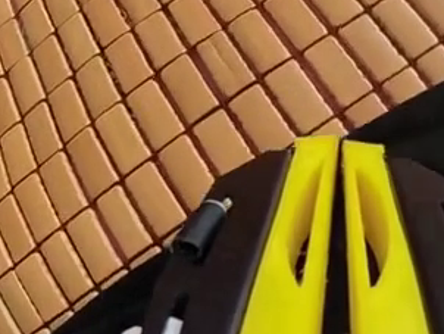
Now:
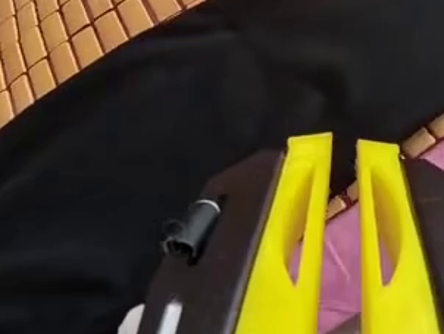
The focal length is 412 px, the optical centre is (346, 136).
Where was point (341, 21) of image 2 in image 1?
out of view
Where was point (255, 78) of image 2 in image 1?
out of view
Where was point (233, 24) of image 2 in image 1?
out of view
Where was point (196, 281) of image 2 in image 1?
on the gripper
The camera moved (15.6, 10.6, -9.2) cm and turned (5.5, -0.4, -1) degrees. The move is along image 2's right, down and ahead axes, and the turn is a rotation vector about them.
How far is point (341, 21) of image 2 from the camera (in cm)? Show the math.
Match in image 1: out of view, so can't triangulate
Estimated depth ~ 31.2 cm
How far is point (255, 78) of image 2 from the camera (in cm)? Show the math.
Match in image 1: out of view, so can't triangulate
Estimated depth ~ 29.9 cm
